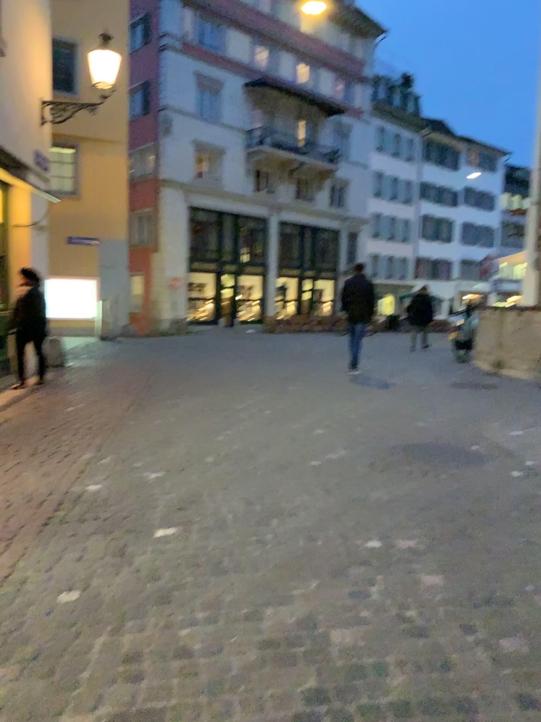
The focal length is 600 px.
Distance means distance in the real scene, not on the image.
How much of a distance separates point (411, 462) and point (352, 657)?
8.96 feet

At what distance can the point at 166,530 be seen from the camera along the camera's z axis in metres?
3.33

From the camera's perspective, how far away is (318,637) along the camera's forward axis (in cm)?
227

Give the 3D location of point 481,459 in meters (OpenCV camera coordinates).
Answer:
(1.76, 0.88, 4.95)

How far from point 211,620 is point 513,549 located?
5.55 feet

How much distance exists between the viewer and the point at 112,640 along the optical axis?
228 centimetres

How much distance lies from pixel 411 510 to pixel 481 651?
1.49m

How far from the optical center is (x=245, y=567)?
2.88 m

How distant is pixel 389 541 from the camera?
3.19m

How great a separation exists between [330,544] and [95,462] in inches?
87.0

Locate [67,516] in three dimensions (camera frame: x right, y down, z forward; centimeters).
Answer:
(-120, 97, 356)

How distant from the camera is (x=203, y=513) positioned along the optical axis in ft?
11.7

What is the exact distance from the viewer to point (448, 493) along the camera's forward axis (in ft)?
13.3

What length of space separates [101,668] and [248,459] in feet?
8.63

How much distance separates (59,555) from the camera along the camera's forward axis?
120 inches

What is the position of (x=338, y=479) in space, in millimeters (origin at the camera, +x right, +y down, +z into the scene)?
(488, 896, 4234)

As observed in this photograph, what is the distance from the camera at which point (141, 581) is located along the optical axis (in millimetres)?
2748
